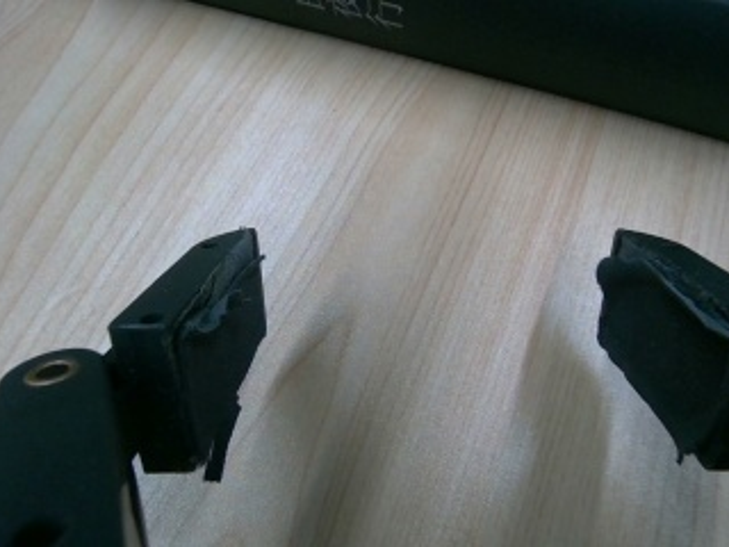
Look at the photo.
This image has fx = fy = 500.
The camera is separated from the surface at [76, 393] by 6.4 cm.
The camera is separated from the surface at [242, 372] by 8.8 cm.
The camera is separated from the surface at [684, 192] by 12.3 cm.
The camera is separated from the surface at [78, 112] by 14.8 cm.
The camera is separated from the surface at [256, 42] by 15.5 cm.
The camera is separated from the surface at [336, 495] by 10.0 cm.
